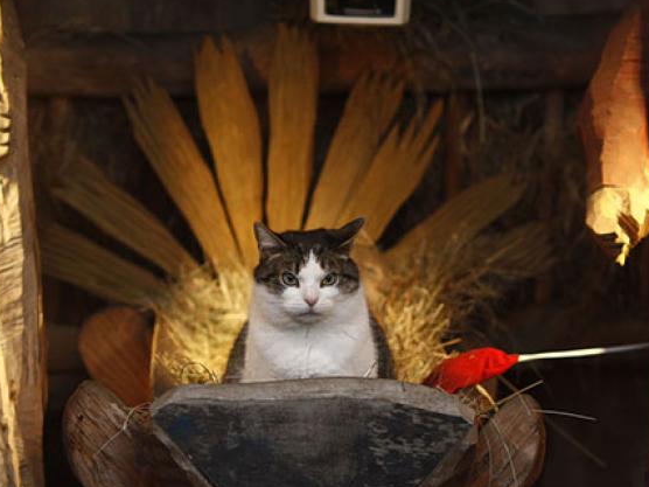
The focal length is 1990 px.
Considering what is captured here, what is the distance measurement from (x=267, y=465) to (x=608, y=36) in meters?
1.51

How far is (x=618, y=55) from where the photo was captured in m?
4.35

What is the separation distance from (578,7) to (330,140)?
2.52 ft

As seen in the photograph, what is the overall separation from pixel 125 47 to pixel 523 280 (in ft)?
4.00

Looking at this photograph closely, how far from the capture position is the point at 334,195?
16.7ft

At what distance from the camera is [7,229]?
4.28 metres

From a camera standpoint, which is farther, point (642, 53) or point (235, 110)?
point (235, 110)

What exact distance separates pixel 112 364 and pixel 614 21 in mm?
1667

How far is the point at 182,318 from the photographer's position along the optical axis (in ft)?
16.0

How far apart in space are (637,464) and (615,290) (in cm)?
50

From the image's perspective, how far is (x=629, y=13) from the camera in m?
4.36

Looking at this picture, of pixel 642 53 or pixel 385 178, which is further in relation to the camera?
pixel 385 178

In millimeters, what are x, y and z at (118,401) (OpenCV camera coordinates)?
(-408, 312, 3935)

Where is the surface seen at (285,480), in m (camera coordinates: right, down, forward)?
(-0.07, 0.42, 3.52)

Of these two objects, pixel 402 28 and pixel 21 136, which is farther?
pixel 402 28

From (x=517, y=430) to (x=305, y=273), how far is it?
555 mm

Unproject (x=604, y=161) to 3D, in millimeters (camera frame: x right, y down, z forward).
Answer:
(595, -174, 4241)

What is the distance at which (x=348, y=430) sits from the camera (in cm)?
351

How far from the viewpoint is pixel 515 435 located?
3.92 metres

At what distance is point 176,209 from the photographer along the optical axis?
5.31 meters

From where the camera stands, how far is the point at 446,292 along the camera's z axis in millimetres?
4993
